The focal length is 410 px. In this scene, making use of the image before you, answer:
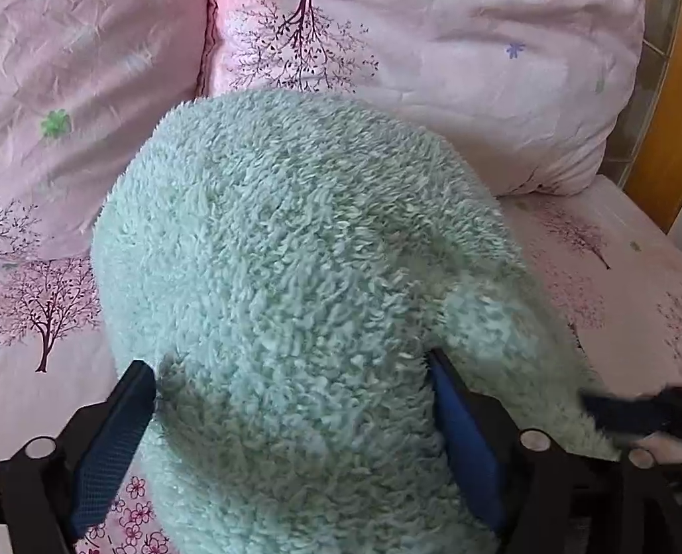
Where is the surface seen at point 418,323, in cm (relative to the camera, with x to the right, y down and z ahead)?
(2.3, 1.4, 11.9)

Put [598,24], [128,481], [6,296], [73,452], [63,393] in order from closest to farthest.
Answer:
[73,452] < [128,481] < [63,393] < [6,296] < [598,24]

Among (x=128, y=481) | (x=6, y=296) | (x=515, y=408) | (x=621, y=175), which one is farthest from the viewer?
(x=621, y=175)

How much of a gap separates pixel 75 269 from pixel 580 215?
1.998 feet

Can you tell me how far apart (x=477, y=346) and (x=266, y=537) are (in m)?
0.081

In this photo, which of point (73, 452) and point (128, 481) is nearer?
point (73, 452)

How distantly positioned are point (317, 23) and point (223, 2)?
0.266 ft

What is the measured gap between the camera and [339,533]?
0.086m

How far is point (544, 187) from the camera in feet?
1.576

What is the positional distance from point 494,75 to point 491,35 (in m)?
0.044

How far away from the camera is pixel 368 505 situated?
9.1cm

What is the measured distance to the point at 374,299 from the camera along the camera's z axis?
11.8 centimetres

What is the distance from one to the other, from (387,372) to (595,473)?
0.203 feet

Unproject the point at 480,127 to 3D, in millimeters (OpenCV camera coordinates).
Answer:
(138, -142, 364)

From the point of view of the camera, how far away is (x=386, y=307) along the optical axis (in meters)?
0.117

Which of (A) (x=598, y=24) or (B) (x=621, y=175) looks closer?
(A) (x=598, y=24)

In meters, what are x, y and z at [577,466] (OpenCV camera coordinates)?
(0.055, 0.043, 0.074)

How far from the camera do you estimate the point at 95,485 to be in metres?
0.068

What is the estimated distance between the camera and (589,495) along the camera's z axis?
2.62 inches

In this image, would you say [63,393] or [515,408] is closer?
[515,408]

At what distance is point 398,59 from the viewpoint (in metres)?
0.315

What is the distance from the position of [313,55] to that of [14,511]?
0.344m

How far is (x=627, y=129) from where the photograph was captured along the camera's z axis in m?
1.325
